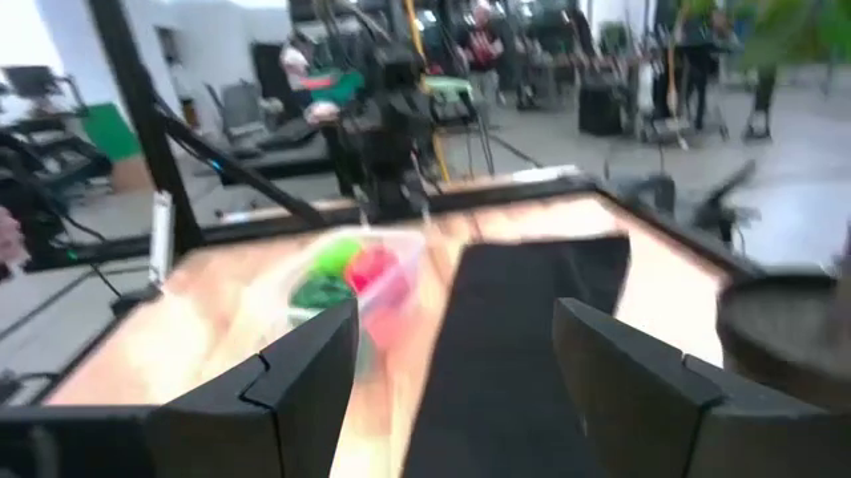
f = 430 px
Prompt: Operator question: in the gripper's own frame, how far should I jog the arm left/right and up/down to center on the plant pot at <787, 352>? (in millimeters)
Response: Right by 199 millimeters, down by 90 millimeters.

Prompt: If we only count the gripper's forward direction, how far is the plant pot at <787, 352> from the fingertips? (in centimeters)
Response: About 11.3 centimeters.

